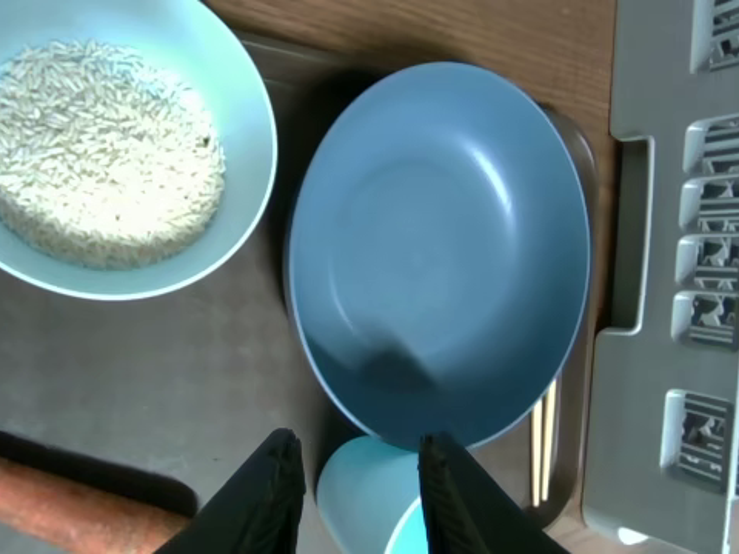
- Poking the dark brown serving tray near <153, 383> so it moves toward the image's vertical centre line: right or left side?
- Left
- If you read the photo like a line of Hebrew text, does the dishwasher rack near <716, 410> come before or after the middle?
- Before
